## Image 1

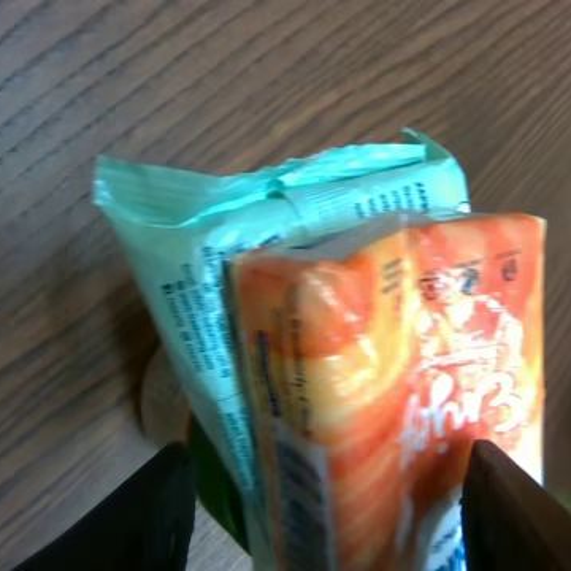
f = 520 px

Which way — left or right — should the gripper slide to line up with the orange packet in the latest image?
right
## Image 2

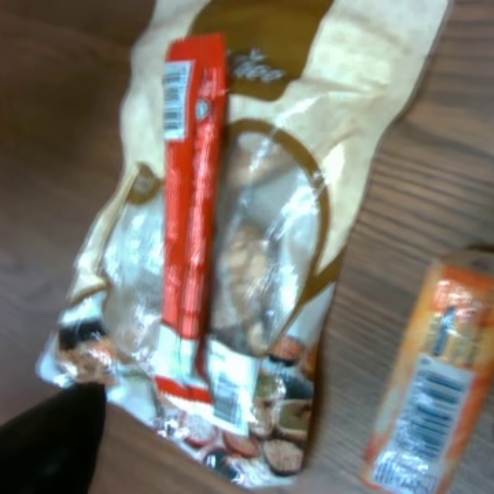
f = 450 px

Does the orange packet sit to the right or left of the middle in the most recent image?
right
